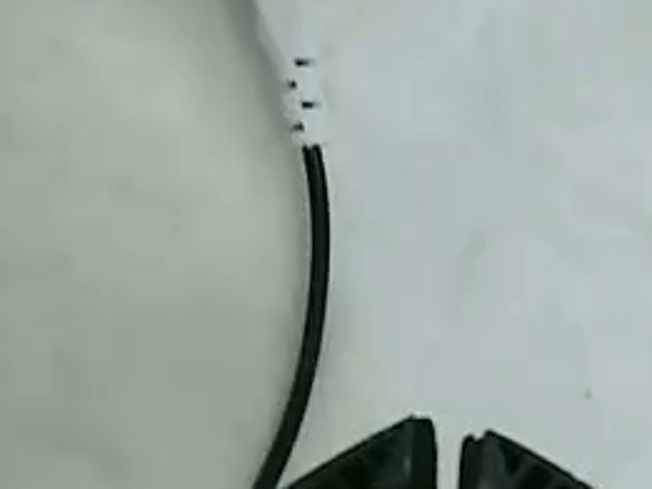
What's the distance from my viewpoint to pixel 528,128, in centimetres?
about 20.2cm
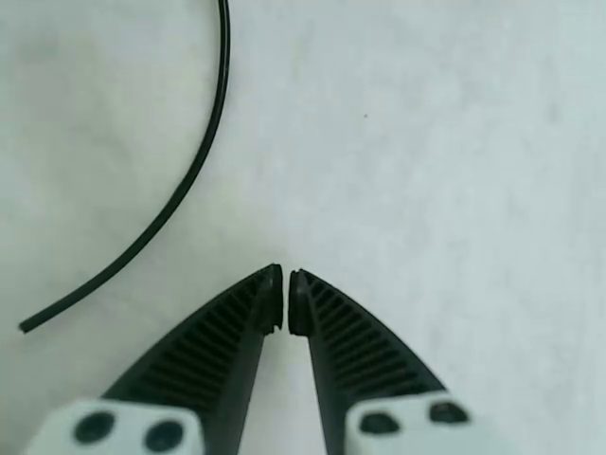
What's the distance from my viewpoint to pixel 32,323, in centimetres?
about 13.6cm
